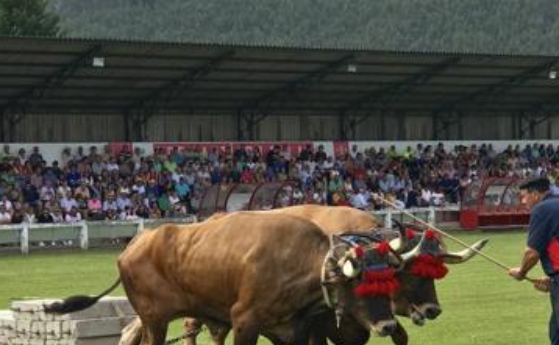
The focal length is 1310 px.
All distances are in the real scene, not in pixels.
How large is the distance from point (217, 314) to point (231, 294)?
1.35 ft

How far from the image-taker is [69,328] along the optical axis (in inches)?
553

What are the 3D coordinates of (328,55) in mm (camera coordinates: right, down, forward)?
(1795, -4280, 47868)

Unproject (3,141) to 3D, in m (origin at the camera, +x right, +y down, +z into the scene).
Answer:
(-10.39, -1.18, 49.01)

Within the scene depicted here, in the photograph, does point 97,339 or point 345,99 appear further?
point 345,99

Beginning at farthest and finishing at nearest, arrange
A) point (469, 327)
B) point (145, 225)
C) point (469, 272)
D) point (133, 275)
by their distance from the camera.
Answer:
point (145, 225) → point (469, 272) → point (469, 327) → point (133, 275)

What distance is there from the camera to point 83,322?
14172 millimetres

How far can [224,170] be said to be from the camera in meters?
47.8

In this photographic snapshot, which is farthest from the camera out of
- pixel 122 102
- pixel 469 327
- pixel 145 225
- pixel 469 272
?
pixel 122 102

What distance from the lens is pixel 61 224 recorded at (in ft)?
127

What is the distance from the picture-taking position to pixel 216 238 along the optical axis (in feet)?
42.4

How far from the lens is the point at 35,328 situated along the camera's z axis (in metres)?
14.3

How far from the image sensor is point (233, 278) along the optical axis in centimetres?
1261

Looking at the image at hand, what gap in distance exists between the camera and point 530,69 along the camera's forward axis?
178 ft

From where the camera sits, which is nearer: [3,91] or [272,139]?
[3,91]

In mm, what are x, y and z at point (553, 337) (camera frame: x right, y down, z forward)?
(2489, 1504, 11920)

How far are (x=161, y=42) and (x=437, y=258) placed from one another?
32.5m

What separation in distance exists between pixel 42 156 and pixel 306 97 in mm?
13045

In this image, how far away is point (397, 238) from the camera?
12935 mm

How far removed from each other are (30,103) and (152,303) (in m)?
36.4

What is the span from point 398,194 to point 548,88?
469 inches

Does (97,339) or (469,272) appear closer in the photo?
(97,339)

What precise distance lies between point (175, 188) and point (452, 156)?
14.2m
